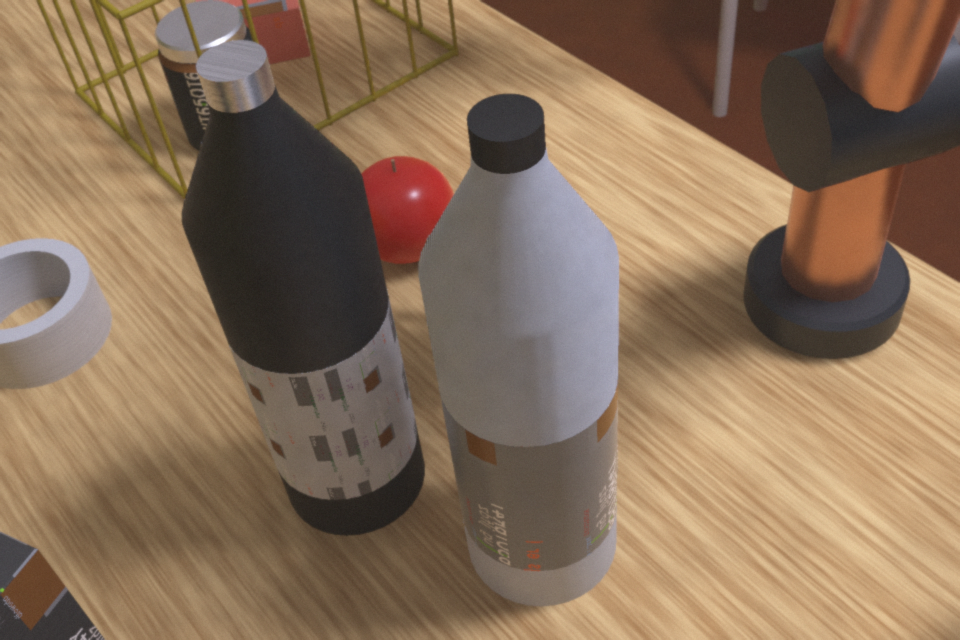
Measured from the camera, the surface at [10, 567] is 47.4cm away.
The camera is separated from the bottle located at [526, 361] by 46.4cm.
The distance between the lens and the surface at [139, 301] is 81.7cm.
Along the camera's viewing axis, the surface at [335, 398] is 57.1cm out.
The nearer to the camera, of the surface at [529, 213] and the surface at [587, 164], is the surface at [529, 213].
Measured in 3D, the distance from the bottle located at [526, 361] to the surface at [139, 301] is 44.8cm.
